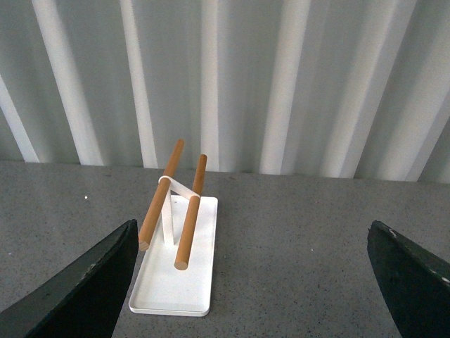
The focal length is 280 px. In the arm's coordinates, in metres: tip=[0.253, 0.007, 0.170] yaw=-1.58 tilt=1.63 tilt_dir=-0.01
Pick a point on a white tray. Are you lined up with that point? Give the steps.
White tray: at (164, 290)
Where the gripper would land if it went straight down: below the image
Error right in the image ≈ -0.087 m
Error up in the image ≈ 0.201 m
Image right, in the arm's axes = (cos(yaw), sin(yaw)) = (cos(-1.58), sin(-1.58)) = (-0.009, -1.000)
Image up, in the arm's axes = (-sin(yaw), cos(yaw)) = (1.000, -0.009)
Move = error right × image right + error up × image up = -0.087 × (-0.009, -1.000) + 0.201 × (1.000, -0.009) = (0.202, 0.085) m
Goal = tip + move = (0.253, 0.007) + (0.202, 0.085) = (0.455, 0.092) m
Length of the move = √(0.202² + 0.085²) = 0.219 m
Lined up (within 0.02 m)? 0.219 ≥ 0.02, so no
